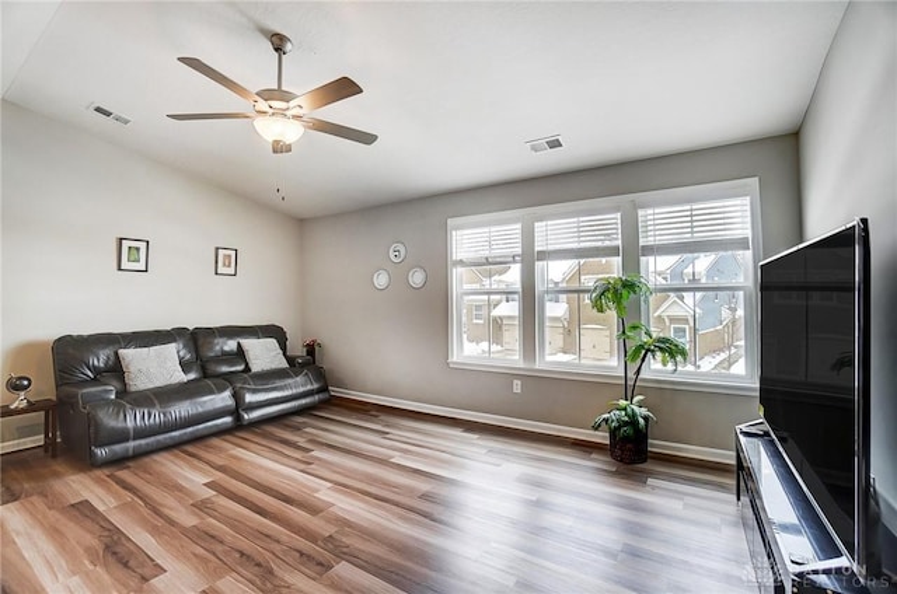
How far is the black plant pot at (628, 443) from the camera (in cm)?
316.0
